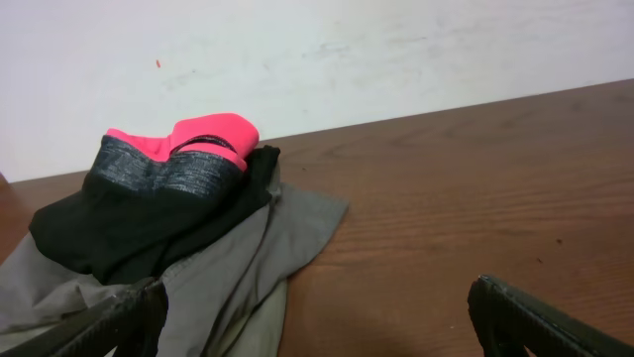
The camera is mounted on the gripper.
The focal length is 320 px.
| the white wall at x=346, y=50 camera range (centimeters) | 55.5 |
| closer: the surface at x=412, y=18 or the surface at x=519, y=339 | surface at x=519, y=339 |
| nearest to cam (the surface at x=584, y=133|the surface at x=561, y=94) | surface at x=584, y=133 |
